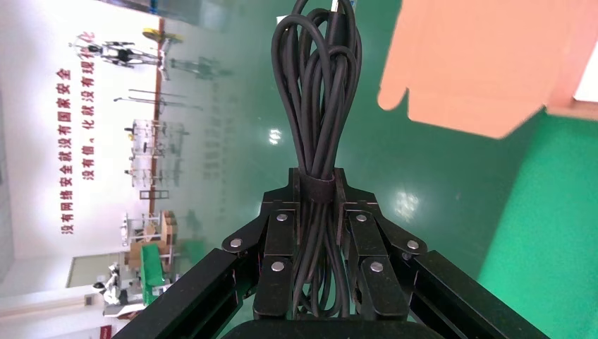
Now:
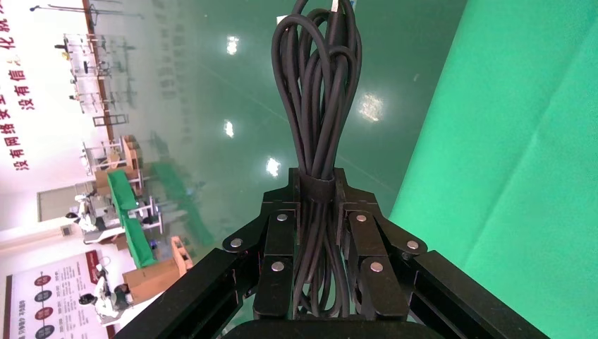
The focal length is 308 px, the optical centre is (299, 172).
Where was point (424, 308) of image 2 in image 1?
on the gripper
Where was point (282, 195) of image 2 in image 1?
on the gripper
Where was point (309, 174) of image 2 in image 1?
on the gripper
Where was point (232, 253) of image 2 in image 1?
on the gripper
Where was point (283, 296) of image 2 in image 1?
on the gripper
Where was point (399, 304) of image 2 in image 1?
on the gripper
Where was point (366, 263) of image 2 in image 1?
on the gripper
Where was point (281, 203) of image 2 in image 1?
on the gripper
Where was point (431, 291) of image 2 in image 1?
on the gripper
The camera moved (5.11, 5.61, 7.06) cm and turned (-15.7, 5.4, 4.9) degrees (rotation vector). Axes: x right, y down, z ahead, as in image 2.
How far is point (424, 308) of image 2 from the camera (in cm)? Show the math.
In image 1: it moves with the camera, so can't triangulate
Depth ≈ 9.9 cm
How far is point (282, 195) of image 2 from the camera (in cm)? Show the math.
In image 1: it moves with the camera, so can't triangulate
Depth ≈ 14.3 cm
